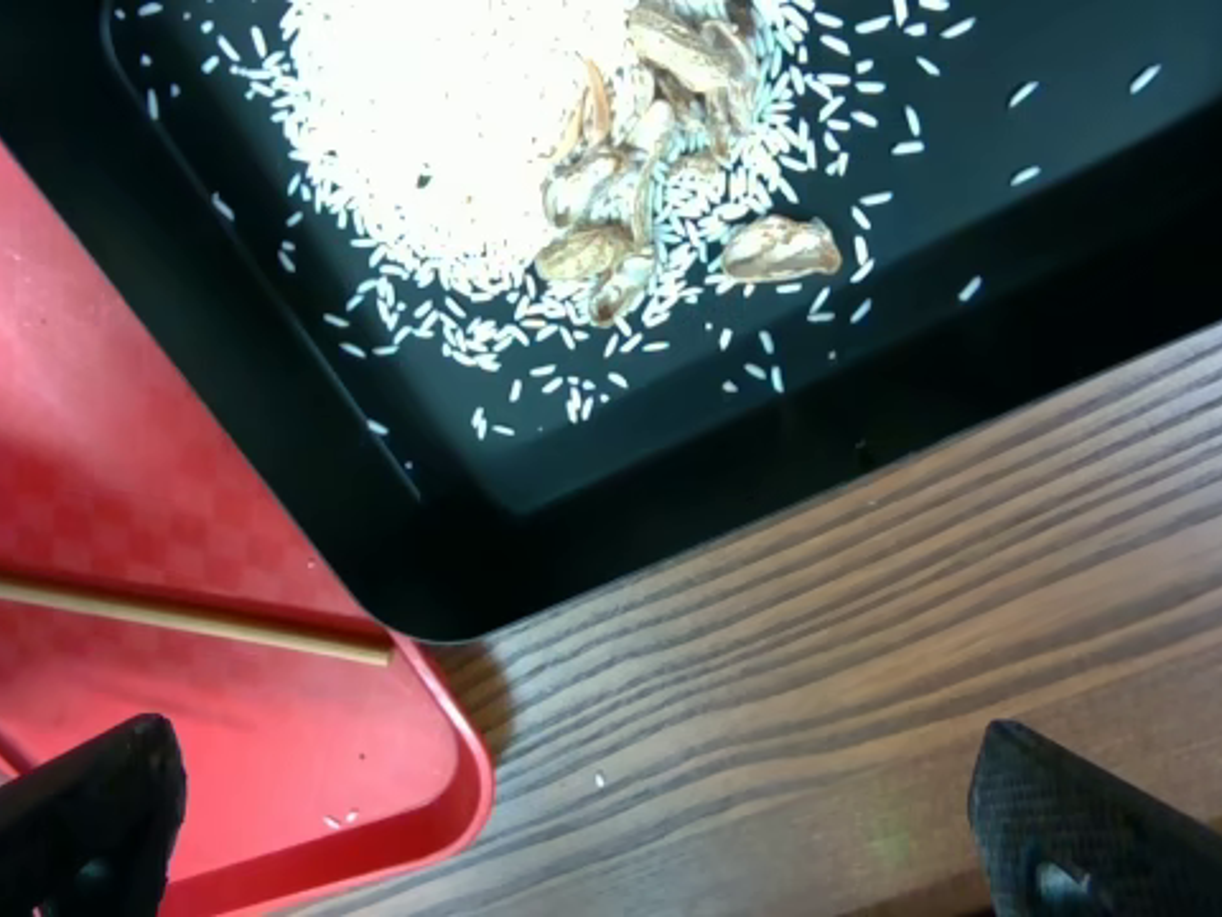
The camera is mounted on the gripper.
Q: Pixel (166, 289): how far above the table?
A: 2.2 cm
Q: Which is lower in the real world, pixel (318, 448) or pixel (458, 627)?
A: Pixel (318, 448)
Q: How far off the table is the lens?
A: 20.6 cm
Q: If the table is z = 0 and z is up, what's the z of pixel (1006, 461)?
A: 0.0 cm
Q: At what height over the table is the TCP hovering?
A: 13.6 cm
